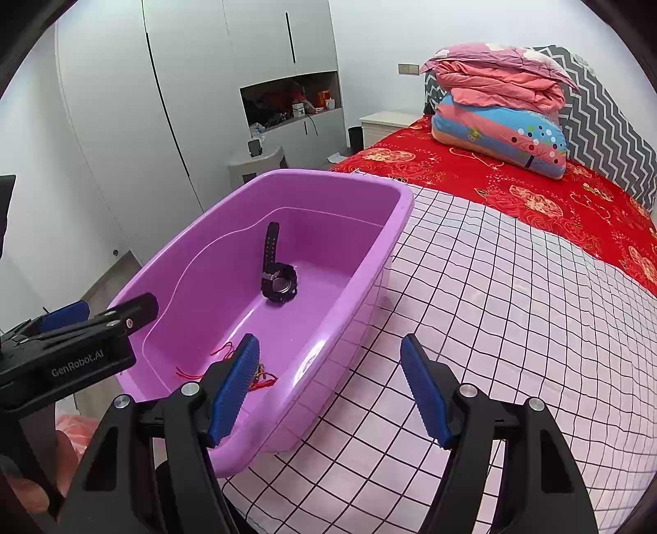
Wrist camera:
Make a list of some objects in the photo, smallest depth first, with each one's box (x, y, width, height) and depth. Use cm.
- red string bracelet: [175, 341, 103, 51]; 33.6 cm
- black wristwatch: [261, 222, 36, 81]; 41.3 cm
- gray plastic stool: [228, 145, 60, 46]; 120.9 cm
- white nightstand: [360, 111, 63, 37]; 154.5 cm
- black trash can: [348, 126, 16, 29]; 188.9 cm

